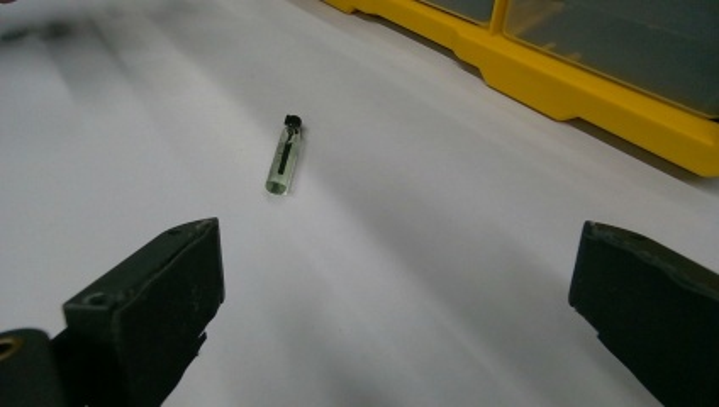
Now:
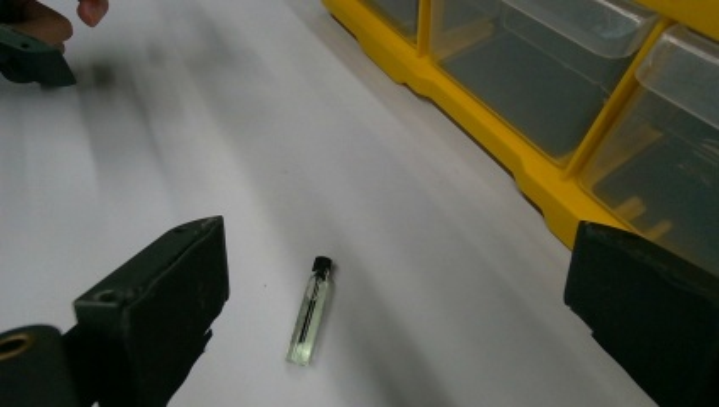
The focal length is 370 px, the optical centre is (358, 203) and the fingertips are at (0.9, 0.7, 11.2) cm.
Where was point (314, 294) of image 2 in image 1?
[288, 140]
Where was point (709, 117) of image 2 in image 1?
out of view
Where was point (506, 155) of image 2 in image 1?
[442, 33]
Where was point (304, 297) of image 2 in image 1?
[279, 144]
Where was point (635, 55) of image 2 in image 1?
out of view
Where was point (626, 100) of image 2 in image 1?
out of view
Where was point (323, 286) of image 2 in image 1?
[295, 137]
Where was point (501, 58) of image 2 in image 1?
out of view
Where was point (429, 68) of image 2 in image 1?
out of view
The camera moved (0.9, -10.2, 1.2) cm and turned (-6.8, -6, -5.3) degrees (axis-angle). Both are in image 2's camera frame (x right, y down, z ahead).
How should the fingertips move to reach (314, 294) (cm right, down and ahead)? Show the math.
Match in image 1: (288, 140)
Lens distortion: small
Without the rotation = (288, 140) rotated by (6.8, 6, 5.3) degrees = (334, 90)
Shift in y = 90 − 294 = -204 px
Pixels from centre = 90 − 203 = -113 px
Depth = (focal length × move down − pixels from centre × move ahead) ÷ shift = (370 × (-10.2) − (-113) × 1.2) ÷ (-204) = (-3774 − (-135.6)) ÷ (-204) = -3638.4 ÷ (-204) = 17.8 cm
Right of the camera = (x − centre x) × depth ÷ focal length = (314 − 358) × 17.8 ÷ 370 = -2.1 cm
Down from the camera = (y − centre y) × depth ÷ focal length = (294 − 203) × 17.8 ÷ 370 = 4.4 cm
From the fingertips = (right, down, depth) − fingertips = (-2.1, 4.4, 17.8) − (0.9, 0.7, 11.2) = (-3.0, 3.7, 6.6) cm
Between the fingers? no
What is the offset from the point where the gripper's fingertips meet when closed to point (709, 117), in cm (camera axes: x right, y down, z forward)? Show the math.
Match in image 1: out of view, so can't triangulate
Estimated depth ≈ 10.6 cm
Right of the camera = (x − centre x) × depth ÷ focal length = (709 − 358) × 10.6 ÷ 370 = 10.1 cm
Down from the camera = (y − centre y) × depth ÷ focal length = (117 − 203) × 10.6 ÷ 370 = -2.5 cm
From the fingertips = (right, down, depth) − fingertips = (10.1, -2.5, 10.6) − (0.9, 0.7, 11.2) = (9.2, -3.2, -0.6) cm
Between the fingers? no
